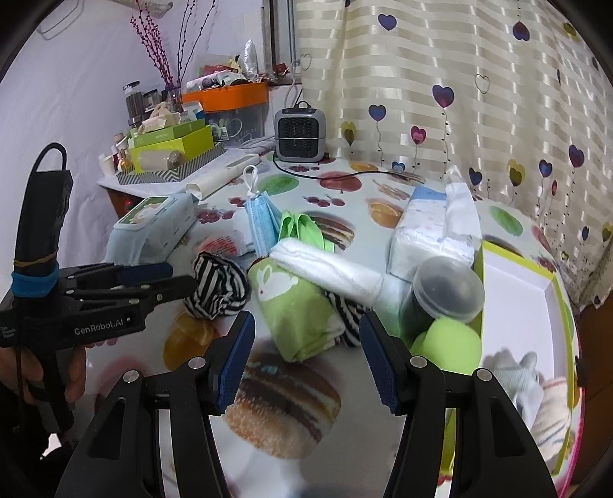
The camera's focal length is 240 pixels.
Which way should the wrist camera pan, left or right, to bring the tissue pack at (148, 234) to the middle of the image?
Answer: left
Splitting the image down the middle and listing items per half, on which half's list, left or right, does the tissue pack not appear?
Answer: right
